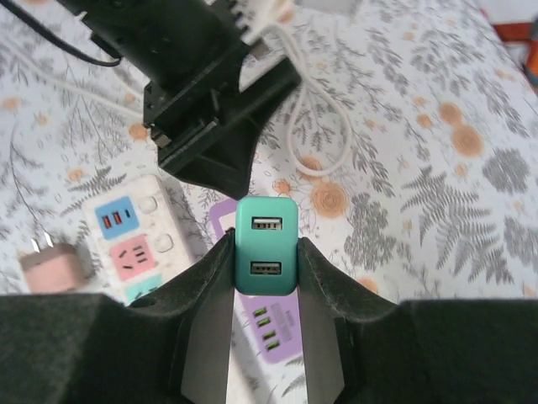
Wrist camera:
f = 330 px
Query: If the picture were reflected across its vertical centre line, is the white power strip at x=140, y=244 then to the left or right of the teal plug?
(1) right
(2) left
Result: 1
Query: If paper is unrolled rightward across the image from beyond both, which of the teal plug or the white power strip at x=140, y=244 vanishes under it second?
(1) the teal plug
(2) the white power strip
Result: 1
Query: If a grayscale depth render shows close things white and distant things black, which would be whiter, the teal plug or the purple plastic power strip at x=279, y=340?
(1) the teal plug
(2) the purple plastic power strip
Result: 1
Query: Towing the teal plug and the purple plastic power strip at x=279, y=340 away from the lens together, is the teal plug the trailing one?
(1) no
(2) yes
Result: 2
